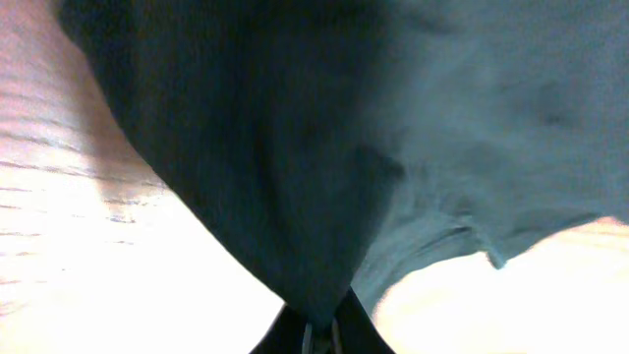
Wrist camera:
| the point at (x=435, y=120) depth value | 13.9 cm |
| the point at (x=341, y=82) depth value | 11.8 cm |
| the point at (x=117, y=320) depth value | 11.7 cm |
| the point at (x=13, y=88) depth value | 8.6 cm |
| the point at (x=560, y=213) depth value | 19.2 cm |
